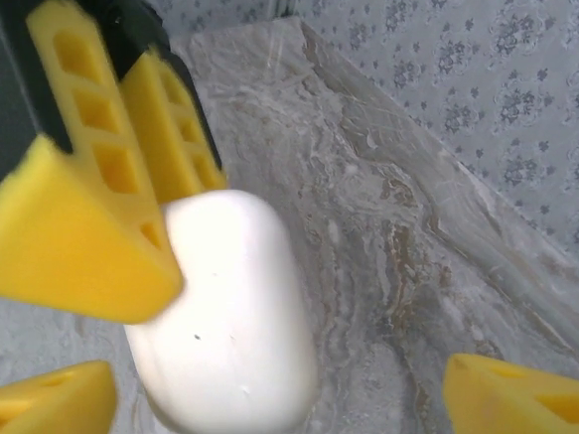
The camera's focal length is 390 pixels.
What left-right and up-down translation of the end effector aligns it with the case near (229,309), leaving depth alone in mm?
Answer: Left by 11 mm, up by 22 mm.
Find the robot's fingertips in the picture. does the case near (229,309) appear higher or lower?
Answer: Higher.
